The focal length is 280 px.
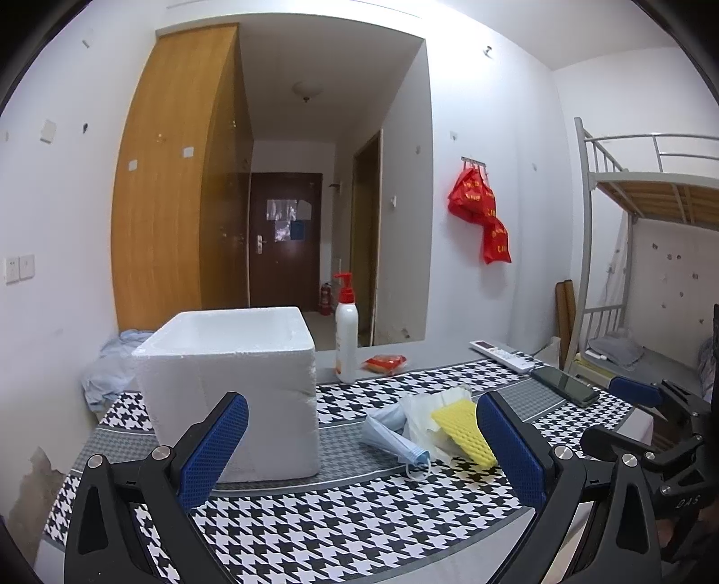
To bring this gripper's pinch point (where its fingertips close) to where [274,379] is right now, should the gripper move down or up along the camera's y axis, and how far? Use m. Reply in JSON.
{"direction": "down", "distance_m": 0.025}

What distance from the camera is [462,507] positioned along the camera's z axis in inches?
8.80

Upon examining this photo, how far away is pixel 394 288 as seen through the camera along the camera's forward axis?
2026 mm

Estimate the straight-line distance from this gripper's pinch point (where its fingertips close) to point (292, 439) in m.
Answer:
0.172

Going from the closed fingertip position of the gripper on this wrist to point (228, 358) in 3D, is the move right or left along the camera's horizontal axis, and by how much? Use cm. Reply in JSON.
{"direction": "left", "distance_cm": 11.4}

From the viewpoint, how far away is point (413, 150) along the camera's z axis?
159.1 centimetres

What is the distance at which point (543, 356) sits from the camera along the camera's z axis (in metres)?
1.841

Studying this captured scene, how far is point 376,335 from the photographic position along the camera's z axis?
240.9 cm

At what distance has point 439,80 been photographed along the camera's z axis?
4.142 ft

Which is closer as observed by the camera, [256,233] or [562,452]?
[562,452]

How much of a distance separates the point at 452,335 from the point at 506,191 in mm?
1076

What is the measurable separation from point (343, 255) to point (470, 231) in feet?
6.459

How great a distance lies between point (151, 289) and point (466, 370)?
1525mm

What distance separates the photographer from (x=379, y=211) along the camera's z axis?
2191 millimetres

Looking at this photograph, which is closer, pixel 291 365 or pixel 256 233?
pixel 291 365

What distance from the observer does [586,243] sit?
107.8 centimetres

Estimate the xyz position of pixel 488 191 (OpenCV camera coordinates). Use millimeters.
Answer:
(769, -732, 1438)

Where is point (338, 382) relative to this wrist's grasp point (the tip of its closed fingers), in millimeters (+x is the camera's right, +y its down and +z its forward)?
(-43, 97, 375)

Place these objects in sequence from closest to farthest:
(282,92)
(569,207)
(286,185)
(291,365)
(291,365) < (569,207) < (282,92) < (286,185)

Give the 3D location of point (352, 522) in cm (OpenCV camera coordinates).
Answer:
(-0.9, 20.5, 21.3)

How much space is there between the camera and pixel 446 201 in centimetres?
147.3

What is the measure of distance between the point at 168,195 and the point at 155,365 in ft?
4.601

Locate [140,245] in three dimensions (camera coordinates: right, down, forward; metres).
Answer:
(-1.190, -0.358, 1.109)

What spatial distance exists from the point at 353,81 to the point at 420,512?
2.845 meters

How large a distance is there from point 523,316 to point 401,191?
4.329 ft

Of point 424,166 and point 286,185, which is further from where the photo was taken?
point 286,185

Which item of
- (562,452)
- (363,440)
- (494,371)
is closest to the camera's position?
(562,452)
